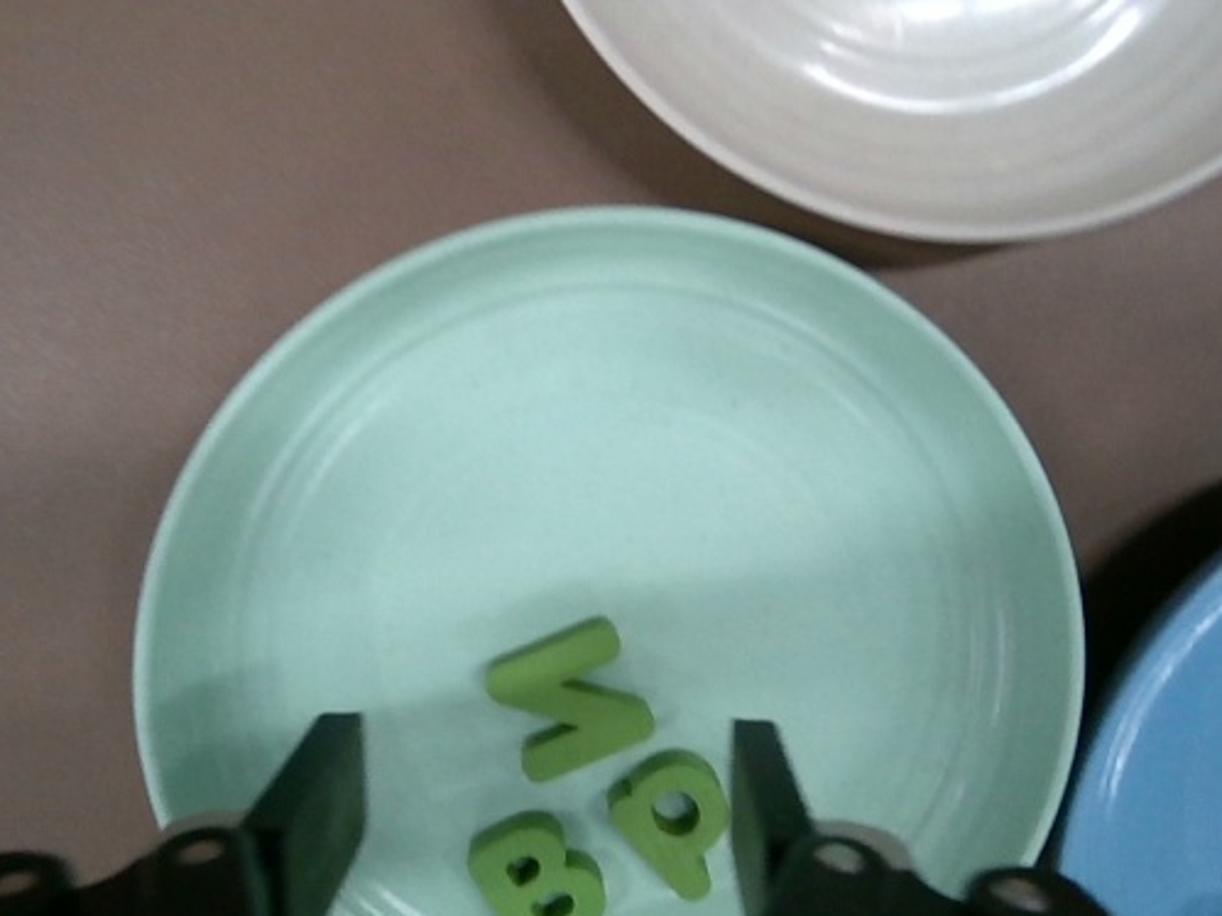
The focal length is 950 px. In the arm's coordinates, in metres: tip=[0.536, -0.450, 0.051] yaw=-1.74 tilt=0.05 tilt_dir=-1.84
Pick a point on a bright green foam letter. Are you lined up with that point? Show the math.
Bright green foam letter: pixel (672, 804)
Spot straight below the gripper: (547, 689)
Offset right in the image ~ 0.028 m
Offset up in the image ~ -0.031 m
Image right, in the arm's axes = (cos(yaw), sin(yaw)) = (cos(-1.74), sin(-1.74)) = (-0.168, -0.986)
Image up, in the arm's axes = (-sin(yaw), cos(yaw)) = (0.986, -0.168)
Move = offset right * image right + offset up * image up = 0.028 * (-0.168, -0.986) + (-0.031) * (0.986, -0.168) = (-0.035, -0.022) m
New position = tip + move = (0.536, -0.450) + (-0.035, -0.022) = (0.501, -0.472) m
Distance to move = sqrt((-0.035)**2 + (-0.022)**2) = 0.041 m
Lined up (within 0.02 m)? 0.041 >= 0.02, so no
